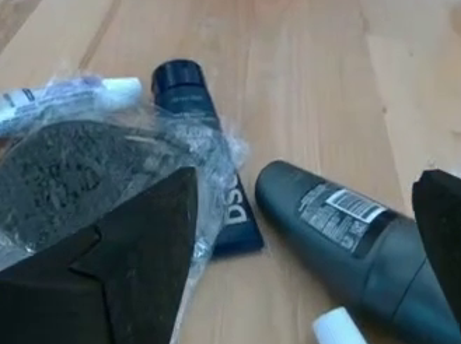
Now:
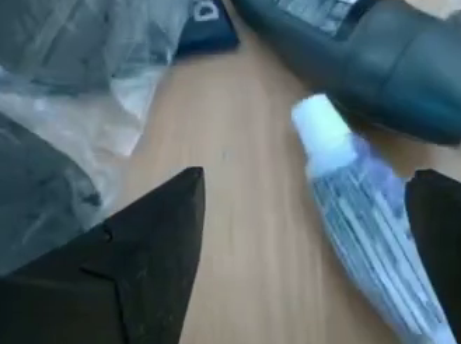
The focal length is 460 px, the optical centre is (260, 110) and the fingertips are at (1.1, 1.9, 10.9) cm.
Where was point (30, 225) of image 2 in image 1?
out of view
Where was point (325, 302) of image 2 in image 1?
out of view
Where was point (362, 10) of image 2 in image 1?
[377, 230]
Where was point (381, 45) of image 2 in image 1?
[396, 267]
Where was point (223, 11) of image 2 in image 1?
[250, 214]
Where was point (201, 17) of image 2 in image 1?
[230, 220]
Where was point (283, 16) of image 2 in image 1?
[306, 227]
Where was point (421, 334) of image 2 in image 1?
out of view
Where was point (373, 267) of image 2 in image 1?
out of view
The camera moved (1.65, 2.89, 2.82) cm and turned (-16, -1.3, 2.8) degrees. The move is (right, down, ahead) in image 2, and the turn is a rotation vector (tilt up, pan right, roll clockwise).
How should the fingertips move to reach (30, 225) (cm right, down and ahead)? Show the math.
Same point in image 1: out of view, so can't triangulate
Depth ≈ 13.1 cm
Right of the camera = (x − centre x) × depth ÷ focal length = (30 − 260) × 13.1 ÷ 460 = -6.5 cm
Down from the camera = (y − centre y) × depth ÷ focal length = (225 − 110) × 13.1 ÷ 460 = 3.3 cm
Offset = (right, down, depth) − fingertips = (-6.5, 3.3, 13.1) − (1.1, 1.9, 10.9) = (-7.6, 1.4, 2.2) cm
Between the fingers? no
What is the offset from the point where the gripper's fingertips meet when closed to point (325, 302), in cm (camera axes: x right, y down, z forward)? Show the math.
Same point in image 1: out of view, so can't triangulate
Depth ≈ 14.4 cm
Right of the camera = (x − centre x) × depth ÷ focal length = (325 − 260) × 14.4 ÷ 460 = 2.0 cm
Down from the camera = (y − centre y) × depth ÷ focal length = (302 − 110) × 14.4 ÷ 460 = 6.0 cm
Offset = (right, down, depth) − fingertips = (2.0, 6.0, 14.4) − (1.1, 1.9, 10.9) = (0.9, 4.1, 3.5) cm
Between the fingers? no
